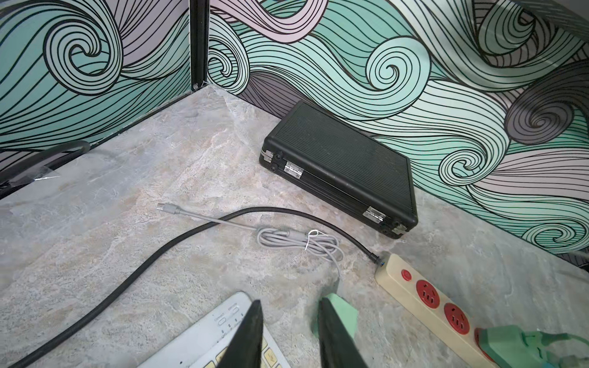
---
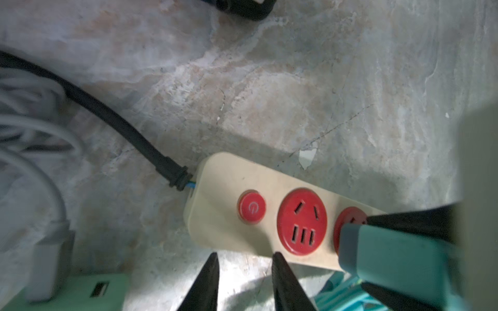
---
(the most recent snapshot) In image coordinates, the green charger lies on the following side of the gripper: left.
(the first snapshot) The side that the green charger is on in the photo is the right.
